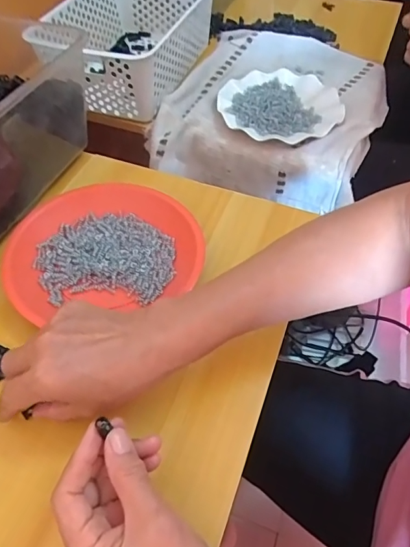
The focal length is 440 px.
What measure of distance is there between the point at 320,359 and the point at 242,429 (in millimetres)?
396

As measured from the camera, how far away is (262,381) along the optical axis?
1.283ft

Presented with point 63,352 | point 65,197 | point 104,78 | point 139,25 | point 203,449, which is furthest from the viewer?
point 139,25

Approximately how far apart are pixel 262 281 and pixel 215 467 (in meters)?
0.17

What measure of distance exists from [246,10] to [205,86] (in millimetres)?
544

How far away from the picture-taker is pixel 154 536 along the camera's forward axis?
0.25 metres

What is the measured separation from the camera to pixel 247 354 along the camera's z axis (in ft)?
1.27

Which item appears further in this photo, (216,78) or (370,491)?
(216,78)

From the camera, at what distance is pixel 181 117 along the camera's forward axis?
66.2 centimetres

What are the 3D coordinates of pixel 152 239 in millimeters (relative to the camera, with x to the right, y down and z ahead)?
(-57, -37, 469)

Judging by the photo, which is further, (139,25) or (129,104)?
(139,25)

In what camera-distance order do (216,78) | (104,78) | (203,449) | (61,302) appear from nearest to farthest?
(203,449) → (61,302) → (104,78) → (216,78)

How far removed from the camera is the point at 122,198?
0.49 metres

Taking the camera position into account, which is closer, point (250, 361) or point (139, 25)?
point (250, 361)

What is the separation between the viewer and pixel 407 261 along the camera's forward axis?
341mm

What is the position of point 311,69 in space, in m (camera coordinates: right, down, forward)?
(0.186, -0.357, 0.761)

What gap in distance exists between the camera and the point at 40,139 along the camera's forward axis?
0.46 metres

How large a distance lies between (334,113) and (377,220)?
36.5 cm

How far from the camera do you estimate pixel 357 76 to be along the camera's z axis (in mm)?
741

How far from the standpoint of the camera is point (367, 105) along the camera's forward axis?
0.68 meters

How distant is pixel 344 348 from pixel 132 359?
20.85 inches

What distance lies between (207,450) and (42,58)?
0.58 metres

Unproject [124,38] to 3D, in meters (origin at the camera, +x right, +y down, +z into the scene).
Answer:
(-0.155, -0.455, 0.834)
